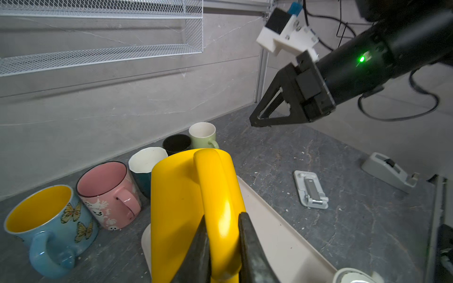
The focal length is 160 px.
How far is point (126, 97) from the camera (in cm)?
51.5
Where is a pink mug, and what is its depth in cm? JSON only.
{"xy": [109, 174], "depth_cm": 35.4}
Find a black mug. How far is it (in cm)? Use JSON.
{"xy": [177, 143], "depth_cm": 47.8}
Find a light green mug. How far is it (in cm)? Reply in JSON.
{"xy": [202, 131], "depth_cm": 52.0}
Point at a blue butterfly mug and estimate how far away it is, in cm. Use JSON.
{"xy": [51, 220], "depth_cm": 25.2}
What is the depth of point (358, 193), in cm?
44.1
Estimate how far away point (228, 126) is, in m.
0.708
